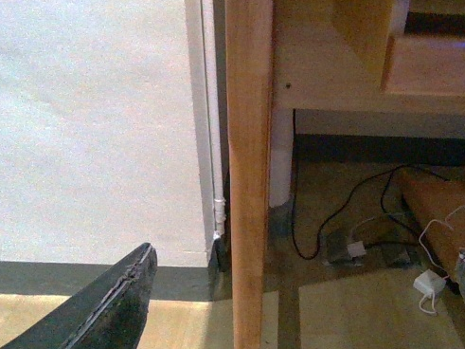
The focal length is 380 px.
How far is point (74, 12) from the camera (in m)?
0.578
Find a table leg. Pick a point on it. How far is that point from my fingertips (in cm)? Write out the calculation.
Where the fingertips would meet: pixel (305, 260), depth ~ 10.2 cm
Table leg: pixel (251, 186), depth ~ 39.0 cm
Ahead = object depth - fingertip depth = 39.0 - 10.2 = 28.8 cm
Right of the fingertips ~ -3.0 cm
Down from the fingertips ~ -1.6 cm
Distance = sqrt(ahead**2 + right**2 + down**2) = sqrt(28.8**2 + (-3.0)**2 + (-1.6)**2) = 29.0 cm
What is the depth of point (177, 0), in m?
0.572
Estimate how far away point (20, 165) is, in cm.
72.6
